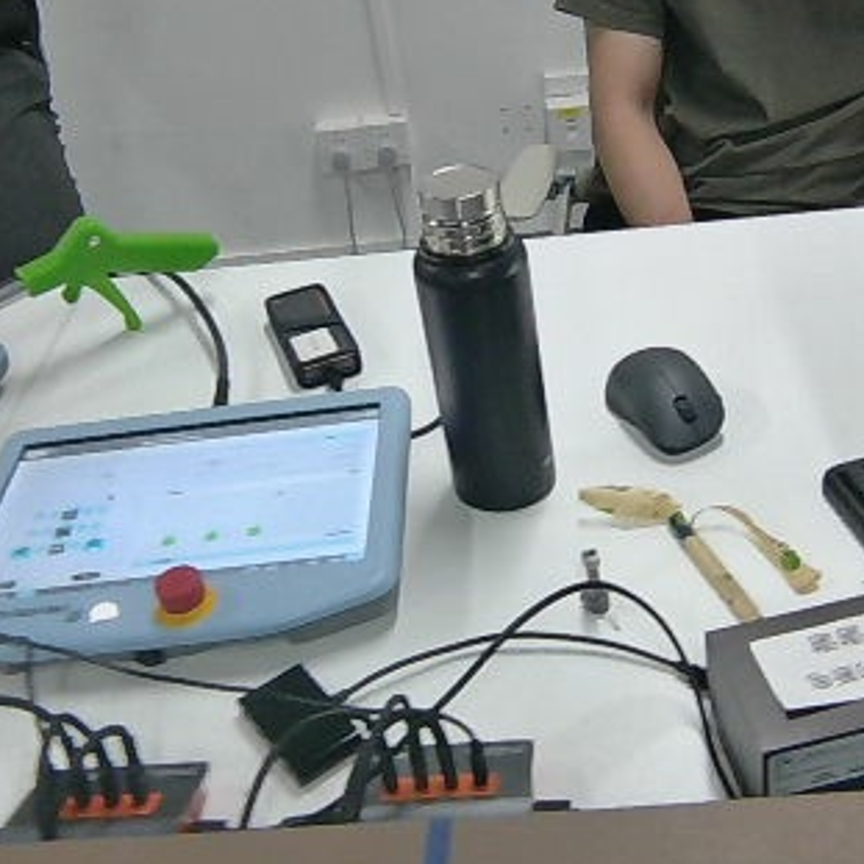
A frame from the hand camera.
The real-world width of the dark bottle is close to 6.4 cm.
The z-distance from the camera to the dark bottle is 75.8 cm.
